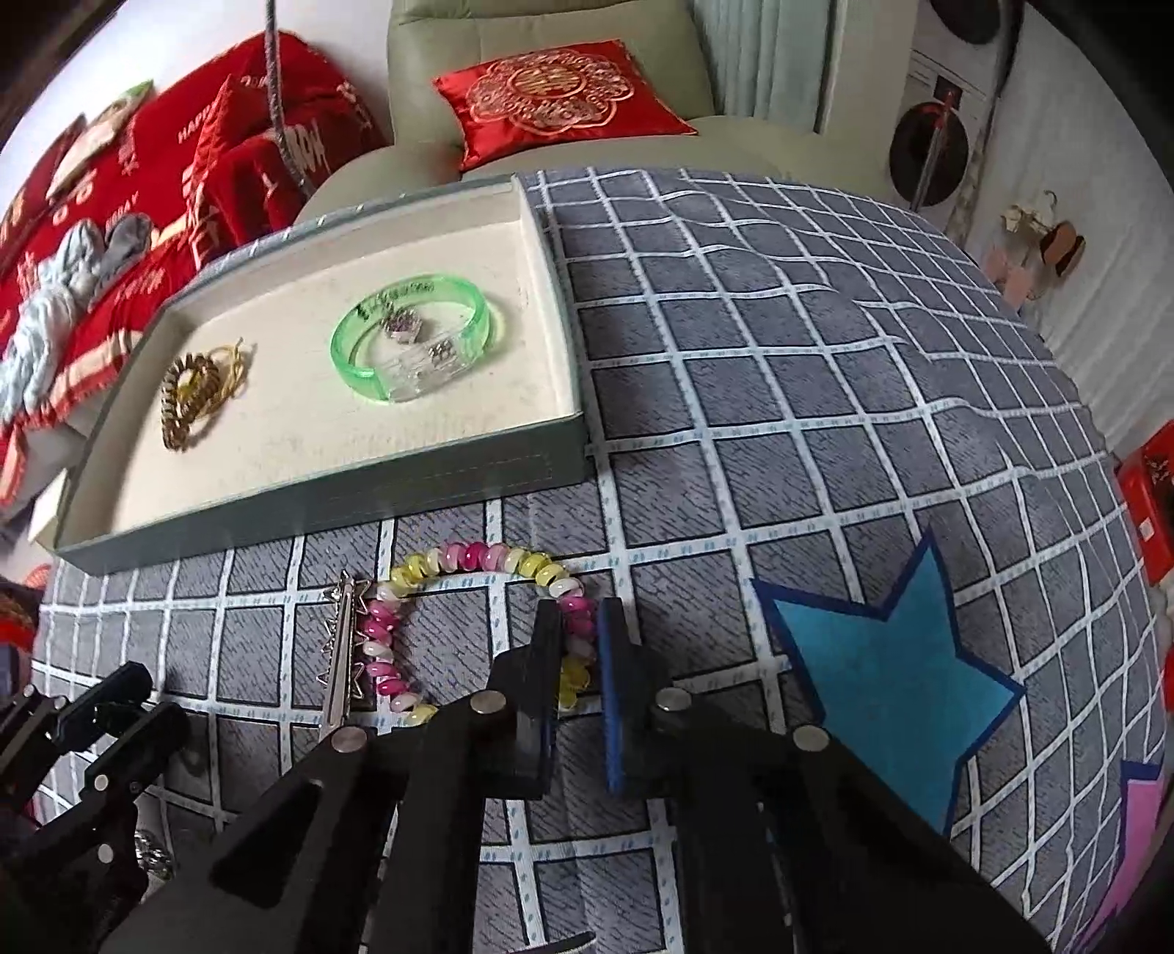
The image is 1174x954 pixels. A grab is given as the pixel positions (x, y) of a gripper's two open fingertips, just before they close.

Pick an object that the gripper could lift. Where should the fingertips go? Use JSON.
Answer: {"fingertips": [[327, 382], [500, 305]]}

